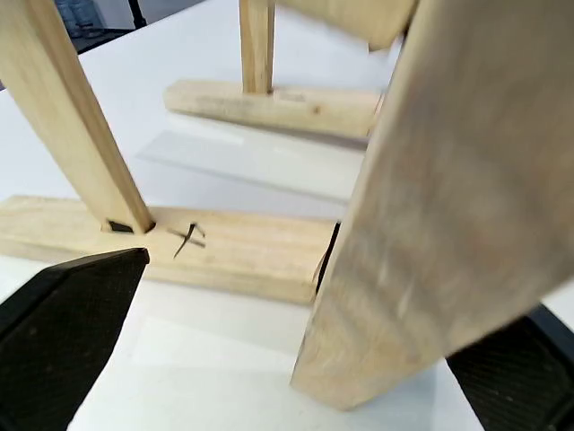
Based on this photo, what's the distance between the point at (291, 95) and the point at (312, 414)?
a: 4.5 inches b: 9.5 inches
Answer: b
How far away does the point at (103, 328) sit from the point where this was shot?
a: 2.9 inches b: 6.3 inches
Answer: a
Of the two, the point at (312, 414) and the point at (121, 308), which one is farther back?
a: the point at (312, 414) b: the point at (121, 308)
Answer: a
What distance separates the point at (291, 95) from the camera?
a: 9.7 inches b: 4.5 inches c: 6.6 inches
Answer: a
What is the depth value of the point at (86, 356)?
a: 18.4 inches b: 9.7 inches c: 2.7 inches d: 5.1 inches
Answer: c
